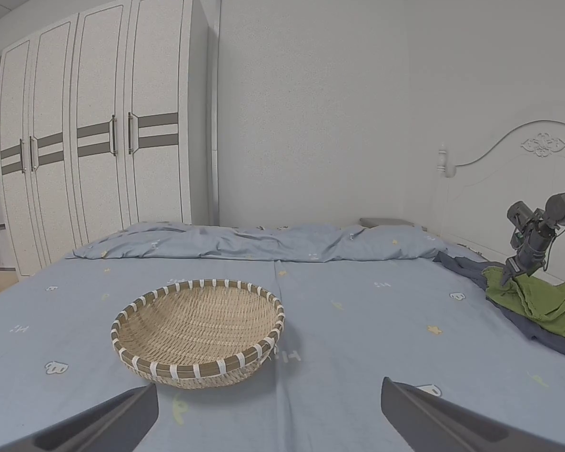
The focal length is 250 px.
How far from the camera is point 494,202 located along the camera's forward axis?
3.308ft

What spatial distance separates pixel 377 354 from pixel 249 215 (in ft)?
5.361

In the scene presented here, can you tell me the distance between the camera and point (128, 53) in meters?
1.161

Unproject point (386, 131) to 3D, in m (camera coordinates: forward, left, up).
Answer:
(1.908, -0.835, 0.778)

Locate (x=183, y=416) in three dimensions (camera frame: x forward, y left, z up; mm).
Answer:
(238, 124, -236)

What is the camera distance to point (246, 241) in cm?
94.4

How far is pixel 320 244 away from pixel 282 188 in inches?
41.28

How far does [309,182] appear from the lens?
75.89 inches

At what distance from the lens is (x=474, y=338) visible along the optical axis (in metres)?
0.412

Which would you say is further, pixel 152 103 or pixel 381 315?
pixel 152 103

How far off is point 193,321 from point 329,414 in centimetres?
30.9

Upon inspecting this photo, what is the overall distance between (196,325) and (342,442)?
32.9 centimetres

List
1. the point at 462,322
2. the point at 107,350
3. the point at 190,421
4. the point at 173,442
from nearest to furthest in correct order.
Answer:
1. the point at 173,442
2. the point at 190,421
3. the point at 107,350
4. the point at 462,322

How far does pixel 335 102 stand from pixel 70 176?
6.310ft

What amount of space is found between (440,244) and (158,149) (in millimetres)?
1509

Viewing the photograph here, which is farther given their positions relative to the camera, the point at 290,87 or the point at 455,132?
the point at 290,87

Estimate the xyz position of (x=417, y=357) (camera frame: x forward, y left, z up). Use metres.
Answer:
(0.369, -0.245, -0.224)

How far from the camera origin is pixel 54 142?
118.9cm

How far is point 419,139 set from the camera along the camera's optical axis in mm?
1733

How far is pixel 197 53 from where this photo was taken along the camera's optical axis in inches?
54.26

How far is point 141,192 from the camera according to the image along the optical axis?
132.4 centimetres

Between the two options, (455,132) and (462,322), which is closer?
(462,322)

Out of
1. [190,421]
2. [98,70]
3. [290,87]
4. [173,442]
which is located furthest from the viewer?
[290,87]
